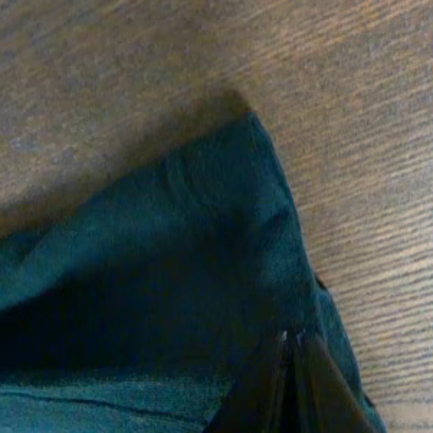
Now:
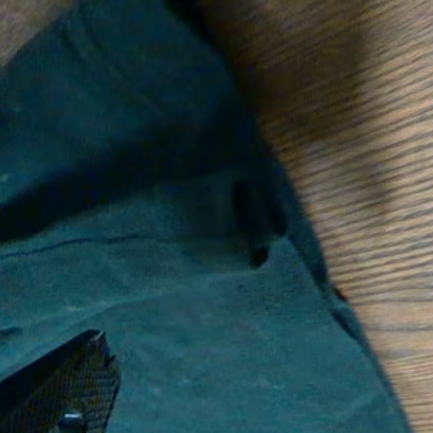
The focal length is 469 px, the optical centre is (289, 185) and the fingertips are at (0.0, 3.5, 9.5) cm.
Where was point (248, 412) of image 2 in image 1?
out of view
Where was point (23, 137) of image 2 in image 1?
[93, 251]
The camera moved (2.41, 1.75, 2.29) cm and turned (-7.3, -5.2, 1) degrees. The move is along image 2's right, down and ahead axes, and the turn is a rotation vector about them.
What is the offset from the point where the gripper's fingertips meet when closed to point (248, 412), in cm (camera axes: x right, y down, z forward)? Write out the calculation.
In image 1: out of view, so can't triangulate
Depth by eye ~ 16.4 cm
Right of the camera = (x - centre x) * depth / focal length = (248 - 289) * 16.4 / 469 = -1.4 cm
Down from the camera = (y - centre y) * depth / focal length = (412 - 185) * 16.4 / 469 = 7.9 cm
Offset = (right, down, depth) - fingertips = (-1.4, 7.9, 16.4) - (0.0, 3.5, 9.5) = (-1.4, 4.4, 6.9) cm
Between the fingers? no
